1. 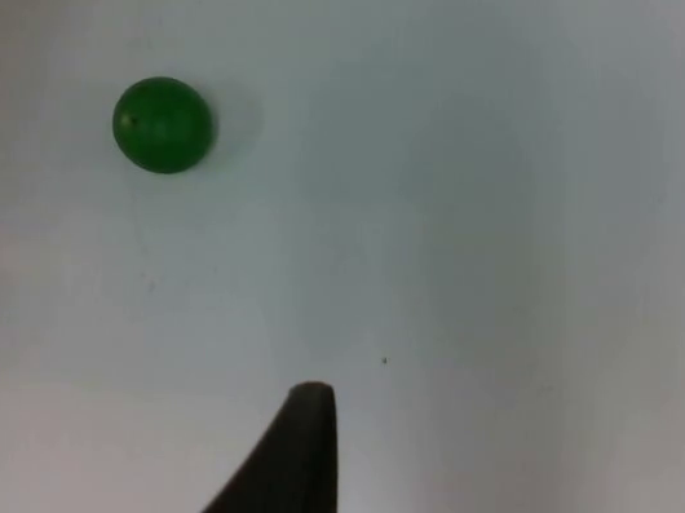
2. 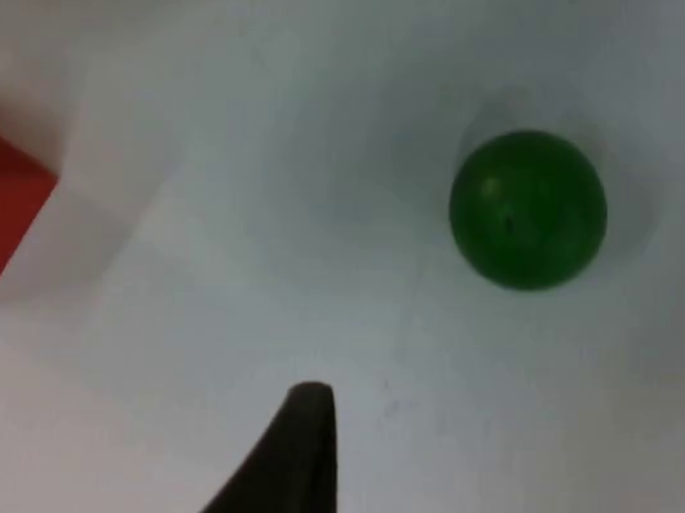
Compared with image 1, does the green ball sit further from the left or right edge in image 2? Left
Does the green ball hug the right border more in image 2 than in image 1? Yes
